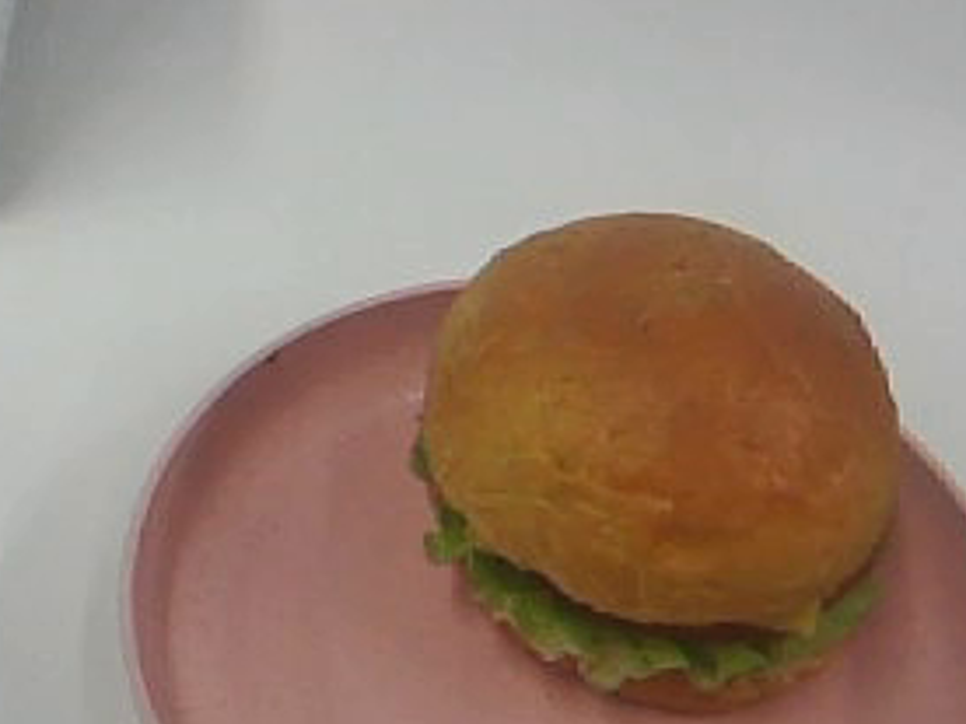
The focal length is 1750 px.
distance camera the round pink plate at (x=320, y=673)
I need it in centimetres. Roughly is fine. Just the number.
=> 40
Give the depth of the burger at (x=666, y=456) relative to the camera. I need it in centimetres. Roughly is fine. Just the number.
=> 35
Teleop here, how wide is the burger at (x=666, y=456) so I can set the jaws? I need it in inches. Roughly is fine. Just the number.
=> 4
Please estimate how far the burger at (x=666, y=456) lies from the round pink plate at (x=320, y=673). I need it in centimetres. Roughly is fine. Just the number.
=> 10
